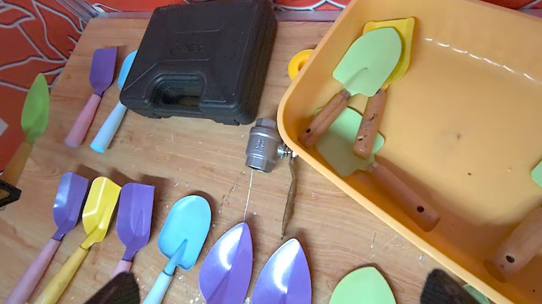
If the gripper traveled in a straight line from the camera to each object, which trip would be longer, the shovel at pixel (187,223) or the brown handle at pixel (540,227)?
the shovel

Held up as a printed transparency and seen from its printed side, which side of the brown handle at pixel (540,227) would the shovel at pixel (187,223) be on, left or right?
left

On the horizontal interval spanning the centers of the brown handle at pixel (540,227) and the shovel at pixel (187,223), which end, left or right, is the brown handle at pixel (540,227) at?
right

